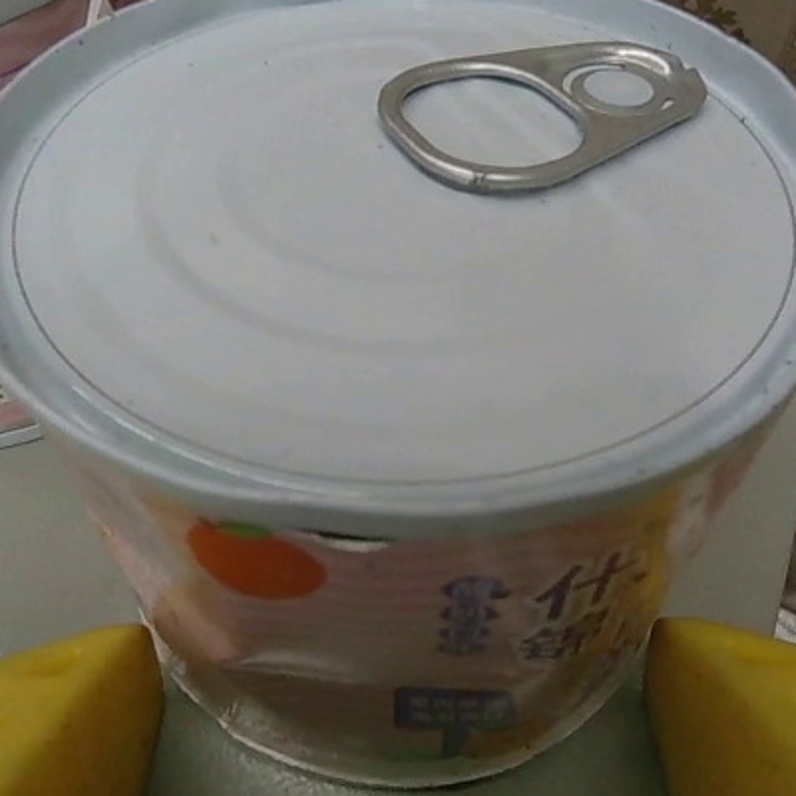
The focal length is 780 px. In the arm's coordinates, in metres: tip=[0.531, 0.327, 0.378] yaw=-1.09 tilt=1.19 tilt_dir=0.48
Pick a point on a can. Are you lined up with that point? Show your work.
Can: at (408, 355)
Going straight down, the gripper lands at: (403, 659)
Offset right in the image: about -0.001 m
Offset up in the image: about -0.003 m
Image right, in the arm's axes = (cos(yaw), sin(yaw)) = (cos(-1.09), sin(-1.09)) = (0.462, -0.887)
Image up, in the arm's axes = (-sin(yaw), cos(yaw)) = (0.887, 0.462)
Move = offset right * image right + offset up * image up = -0.001 * (0.462, -0.887) + (-0.003) * (0.887, 0.462) = (-0.003, 0.000) m
Target = tip + move = (0.531, 0.327) + (-0.003, 0.000) = (0.528, 0.327) m
Distance to move = sqrt((-0.003)^2 + 0.000^2) = 0.003 m
Lined up (within 0.02 m)? 0.003 < 0.02, so yes
